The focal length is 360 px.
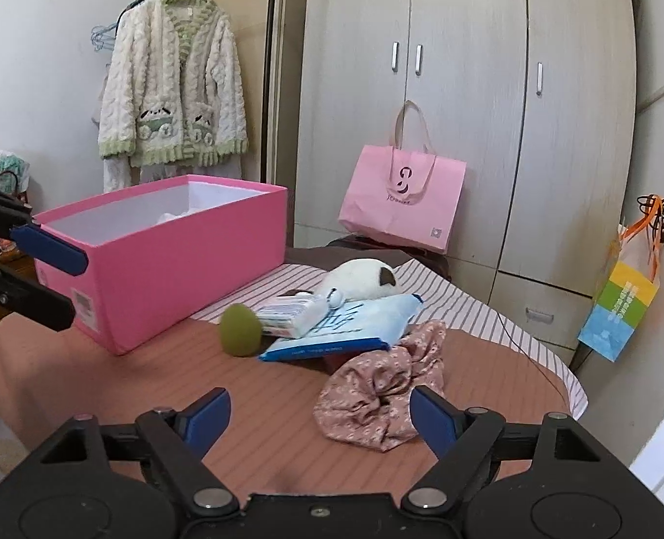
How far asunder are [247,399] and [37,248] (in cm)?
19.1

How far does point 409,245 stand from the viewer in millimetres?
969

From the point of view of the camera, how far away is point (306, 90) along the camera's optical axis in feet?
3.630

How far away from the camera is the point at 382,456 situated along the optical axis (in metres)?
0.223

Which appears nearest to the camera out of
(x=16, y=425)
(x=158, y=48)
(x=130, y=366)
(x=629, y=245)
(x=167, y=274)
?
(x=16, y=425)

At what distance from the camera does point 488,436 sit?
2.98 inches

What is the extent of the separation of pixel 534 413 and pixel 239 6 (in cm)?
162.4

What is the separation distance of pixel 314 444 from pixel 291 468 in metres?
0.027

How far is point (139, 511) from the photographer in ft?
0.144

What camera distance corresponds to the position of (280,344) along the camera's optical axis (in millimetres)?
307

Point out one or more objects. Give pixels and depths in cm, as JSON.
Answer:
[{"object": "panda plush", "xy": [358, 273], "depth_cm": 34.6}, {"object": "pink box", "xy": [178, 279], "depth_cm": 34.1}, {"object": "pink paper bag", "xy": [405, 200], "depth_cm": 96.3}, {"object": "white cardigan", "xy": [173, 93], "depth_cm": 103.7}, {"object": "floral scrunchie", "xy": [382, 391], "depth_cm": 24.5}, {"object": "green ball", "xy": [239, 330], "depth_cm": 30.4}]

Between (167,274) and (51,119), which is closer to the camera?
(167,274)

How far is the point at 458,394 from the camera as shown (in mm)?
290

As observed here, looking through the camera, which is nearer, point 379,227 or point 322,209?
point 379,227

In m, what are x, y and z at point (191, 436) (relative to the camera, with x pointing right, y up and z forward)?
(-0.040, -0.047, 0.090)

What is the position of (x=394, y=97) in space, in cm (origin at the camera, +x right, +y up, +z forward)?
(19.0, 52.1, 99.9)

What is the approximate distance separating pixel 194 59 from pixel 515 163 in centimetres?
110.0

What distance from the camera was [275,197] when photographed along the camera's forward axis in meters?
0.457
